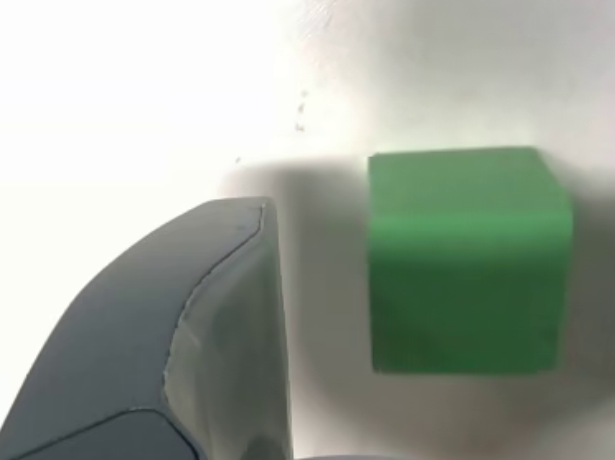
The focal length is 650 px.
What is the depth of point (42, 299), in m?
0.203
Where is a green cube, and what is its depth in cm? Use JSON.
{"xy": [469, 225], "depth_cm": 12.7}
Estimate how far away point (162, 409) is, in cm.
7.5
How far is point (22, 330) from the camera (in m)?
0.210
